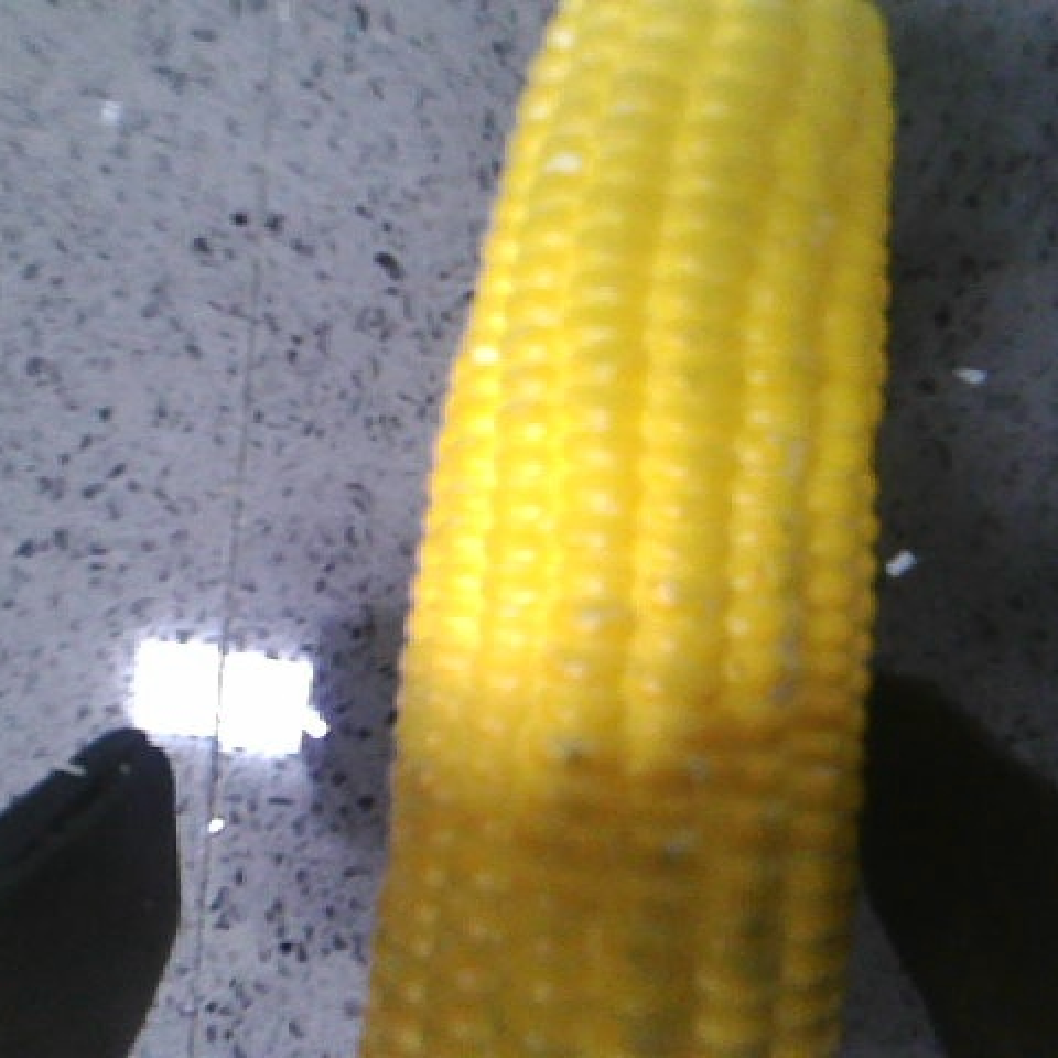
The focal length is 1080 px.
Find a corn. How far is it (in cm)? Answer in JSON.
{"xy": [622, 880], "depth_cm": 9.4}
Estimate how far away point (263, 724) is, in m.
0.152
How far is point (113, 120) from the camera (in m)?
0.157
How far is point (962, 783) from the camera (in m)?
0.096
